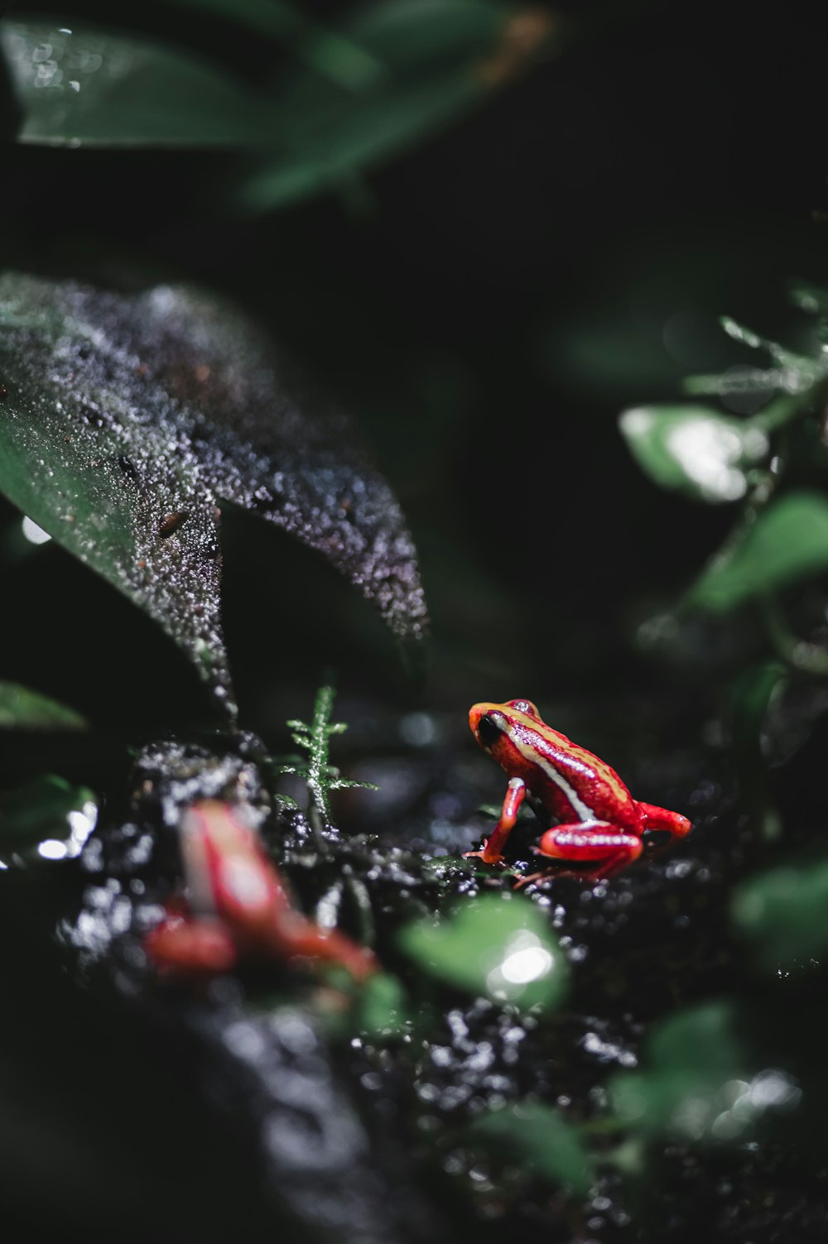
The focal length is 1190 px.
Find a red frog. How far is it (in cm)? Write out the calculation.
Pixel: (239, 903)
Opposite edges: (182, 858), (363, 978)
Size in the image = √((363 - 182)² + (978 - 858)²) = 217 px
Physical size ≈ 1.8 cm
Depth = focal length × physical size / size in the image = 1190 × 1.8 / 217 = 9.9 cm
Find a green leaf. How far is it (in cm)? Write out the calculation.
Pixel: (493, 951)
Opposite edges: (402, 929), (568, 971)
Size in the image = √((568 - 402)² + (971 - 929)²) = 171 px
Physical size ≈ 1.4 cm
Depth = focal length × physical size / size in the image = 1190 × 1.4 / 171 = 9.7 cm
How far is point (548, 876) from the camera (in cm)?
11.8
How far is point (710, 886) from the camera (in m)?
0.126
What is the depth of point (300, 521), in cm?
12.7
